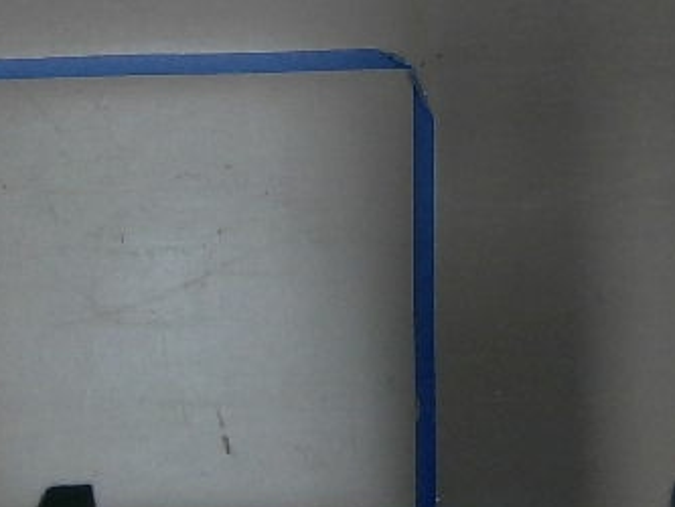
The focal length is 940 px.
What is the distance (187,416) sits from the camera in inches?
19.38

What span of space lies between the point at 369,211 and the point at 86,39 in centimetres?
16.3

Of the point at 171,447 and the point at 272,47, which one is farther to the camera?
the point at 171,447

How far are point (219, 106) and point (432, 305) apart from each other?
0.477 ft

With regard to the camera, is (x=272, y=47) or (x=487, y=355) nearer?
(x=272, y=47)

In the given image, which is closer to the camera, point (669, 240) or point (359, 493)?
point (669, 240)

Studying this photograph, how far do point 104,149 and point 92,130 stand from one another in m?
0.011

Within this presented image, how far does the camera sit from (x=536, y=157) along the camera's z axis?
18.11 inches

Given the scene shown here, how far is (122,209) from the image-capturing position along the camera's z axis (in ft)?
1.536

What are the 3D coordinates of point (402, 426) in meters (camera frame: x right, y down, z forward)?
(0.033, 0.088, 0.492)

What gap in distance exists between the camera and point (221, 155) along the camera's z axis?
1.514 ft

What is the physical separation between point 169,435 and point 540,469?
19.1 centimetres

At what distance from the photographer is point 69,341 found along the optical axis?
1.587 feet

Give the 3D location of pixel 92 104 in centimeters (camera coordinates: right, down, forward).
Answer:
(-12.1, -7.3, 45.6)

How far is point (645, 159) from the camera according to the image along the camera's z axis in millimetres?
459

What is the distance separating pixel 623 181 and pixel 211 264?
0.208m

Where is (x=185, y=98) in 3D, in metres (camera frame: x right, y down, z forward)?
(-0.075, -0.076, 0.455)

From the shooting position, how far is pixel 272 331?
0.481 metres

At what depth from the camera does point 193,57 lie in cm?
45.0

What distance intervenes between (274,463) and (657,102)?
26.4 centimetres

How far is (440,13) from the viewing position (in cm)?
44.4
